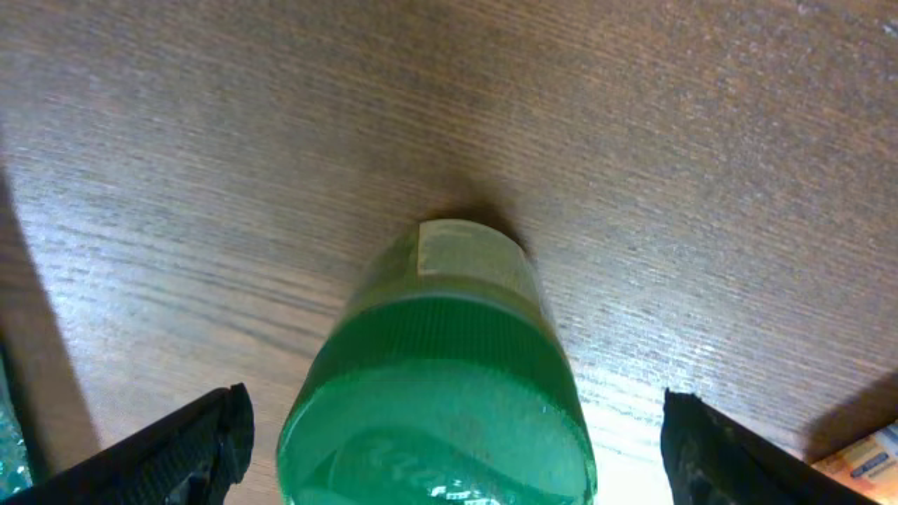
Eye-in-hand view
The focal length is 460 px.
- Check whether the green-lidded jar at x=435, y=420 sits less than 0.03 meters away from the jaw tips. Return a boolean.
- true
